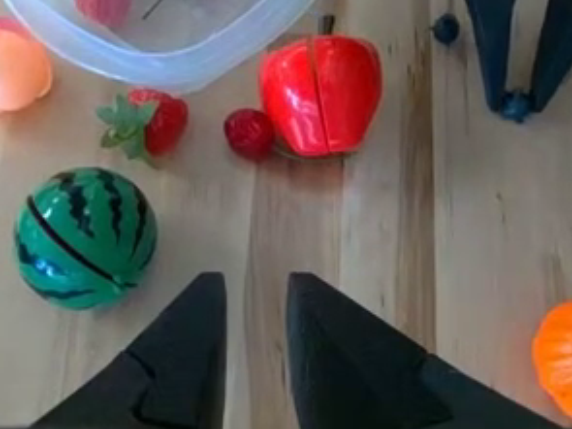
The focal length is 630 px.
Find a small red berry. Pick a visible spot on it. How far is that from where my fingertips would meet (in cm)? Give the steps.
Where the fingertips would meet: at (268, 306), depth ≈ 11.0 cm
Small red berry: at (247, 129), depth ≈ 30.7 cm
Forward = object depth - fingertip depth = 30.7 - 11.0 = 19.7 cm
Right of the fingertips ≈ 0.8 cm
Down from the fingertips ≈ -5.2 cm
Distance = sqrt(forward^2 + right^2 + down^2) = sqrt(19.7^2 + 0.8^2 + (-5.2)^2) = 20.4 cm
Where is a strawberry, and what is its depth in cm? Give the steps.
Pixel: (148, 115)
Opposite edges: (109, 126), (187, 126)
Size in the image = 187 - 109 = 78 px
Real size ≈ 3.8 cm
Depth = focal length * real size / size in the image = 630 * 3.8 / 78 = 30.7 cm
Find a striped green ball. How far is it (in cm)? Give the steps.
Pixel: (86, 226)
Opposite edges: (52, 302), (116, 173)
Size in the image = sqrt((116 - 52)^2 + (302 - 173)^2) = 144 px
Real size ≈ 6.0 cm
Depth = focal length * real size / size in the image = 630 * 6.0 / 144 = 26.2 cm
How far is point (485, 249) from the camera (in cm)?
29.2
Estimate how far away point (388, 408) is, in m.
0.063
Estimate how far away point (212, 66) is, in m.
0.336
